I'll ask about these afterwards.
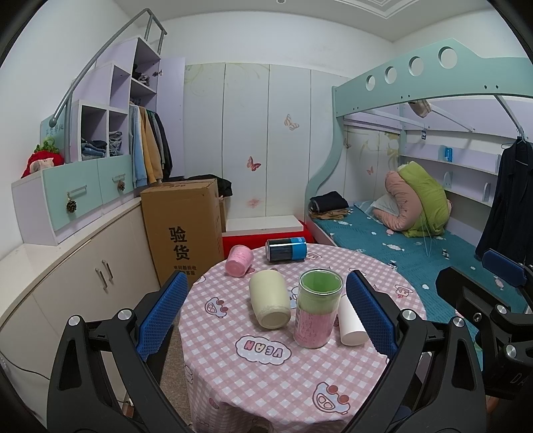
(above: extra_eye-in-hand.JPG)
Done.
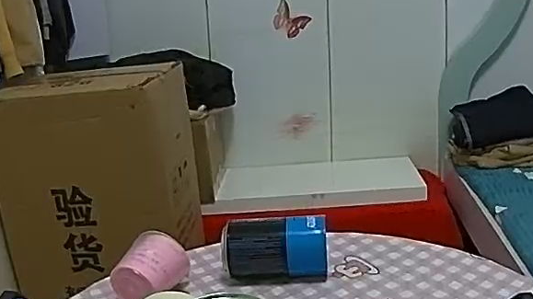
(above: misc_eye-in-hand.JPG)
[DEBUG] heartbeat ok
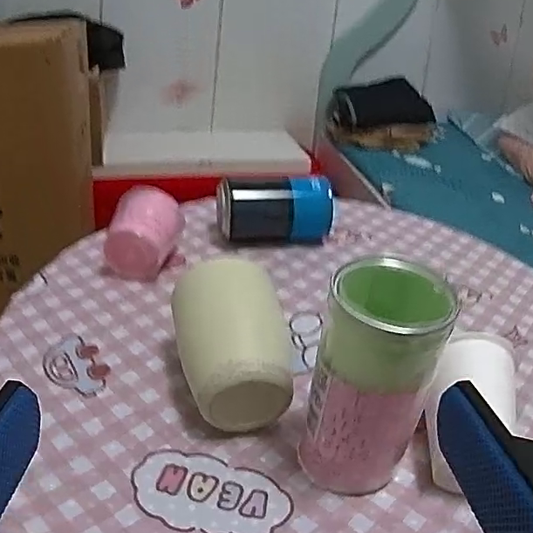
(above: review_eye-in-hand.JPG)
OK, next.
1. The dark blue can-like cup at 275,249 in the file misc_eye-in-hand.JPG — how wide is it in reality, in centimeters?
7.0
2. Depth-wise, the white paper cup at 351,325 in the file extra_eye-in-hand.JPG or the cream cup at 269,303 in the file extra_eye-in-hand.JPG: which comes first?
white paper cup
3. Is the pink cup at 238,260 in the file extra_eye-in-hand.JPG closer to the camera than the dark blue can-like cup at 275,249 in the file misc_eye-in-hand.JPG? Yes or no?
yes
